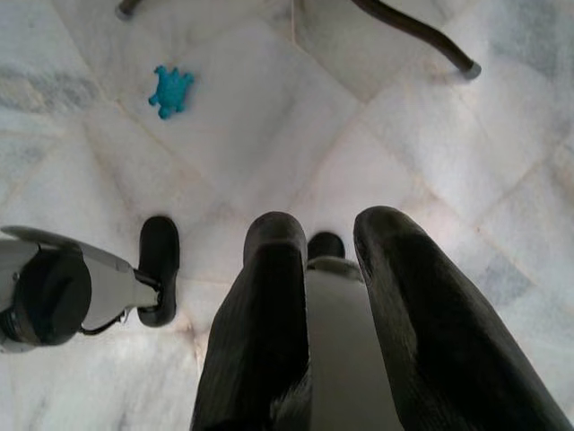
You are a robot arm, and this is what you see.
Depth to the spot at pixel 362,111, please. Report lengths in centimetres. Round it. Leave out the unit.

62

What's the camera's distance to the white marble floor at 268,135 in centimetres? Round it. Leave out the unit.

63

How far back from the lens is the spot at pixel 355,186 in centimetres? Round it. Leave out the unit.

62

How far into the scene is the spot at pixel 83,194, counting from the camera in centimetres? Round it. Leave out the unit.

66

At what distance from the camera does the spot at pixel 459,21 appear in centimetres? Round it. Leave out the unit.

61

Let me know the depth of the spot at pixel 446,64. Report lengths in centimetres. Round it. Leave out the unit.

61

